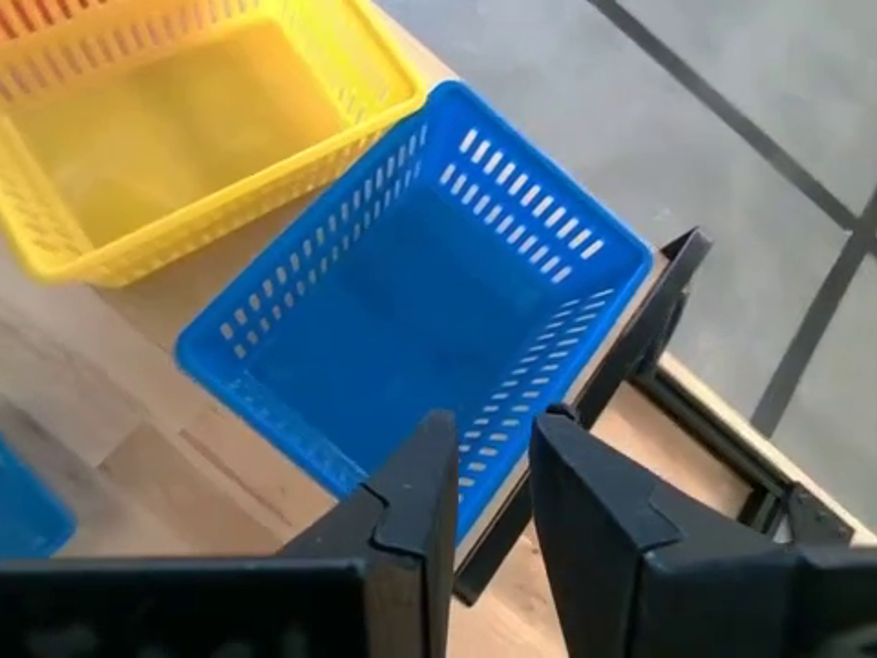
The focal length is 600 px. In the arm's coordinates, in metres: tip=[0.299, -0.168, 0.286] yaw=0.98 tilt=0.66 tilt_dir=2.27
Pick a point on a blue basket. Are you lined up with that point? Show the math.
Blue basket: at (435, 295)
Where the gripper would land, going straight down: (358, 478)
Gap right in the picture ≈ 0.020 m
Gap up in the picture ≈ 0.080 m
Picture right, in the arm's axes = (cos(yaw), sin(yaw)) = (cos(0.98), sin(0.98)) = (0.557, 0.830)
Picture up, in the arm's axes = (-sin(yaw), cos(yaw)) = (-0.830, 0.557)
Move = gap right · picture right + gap up · picture up = 0.020 · (0.557, 0.830) + 0.080 · (-0.830, 0.557) = (-0.055, 0.061) m
New position = tip + move = (0.299, -0.168) + (-0.055, 0.061) = (0.244, -0.107) m
Distance to move = √((-0.055)² + 0.061²) = 0.082 m
Lined up (within 0.02 m)? 0.082 ≥ 0.02, so no
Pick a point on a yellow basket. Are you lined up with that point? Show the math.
Yellow basket: at (163, 112)
Where the gripper would land, going straight down: (358, 478)
Gap right in the picture ≈ -0.107 m
Gap up in the picture ≈ 0.156 m
Picture right, in the arm's axes = (cos(yaw), sin(yaw)) = (cos(0.98), sin(0.98)) = (0.557, 0.830)
Picture up, in the arm's axes = (-sin(yaw), cos(yaw)) = (-0.830, 0.557)
Move = gap right · picture right + gap up · picture up = -0.107 · (0.557, 0.830) + 0.156 · (-0.830, 0.557) = (-0.189, -0.002) m
New position = tip + move = (0.299, -0.168) + (-0.189, -0.002) = (0.110, -0.170) m
Distance to move = √((-0.189)² + (-0.002)²) = 0.189 m
Lined up (within 0.02 m)? 0.189 ≥ 0.02, so no
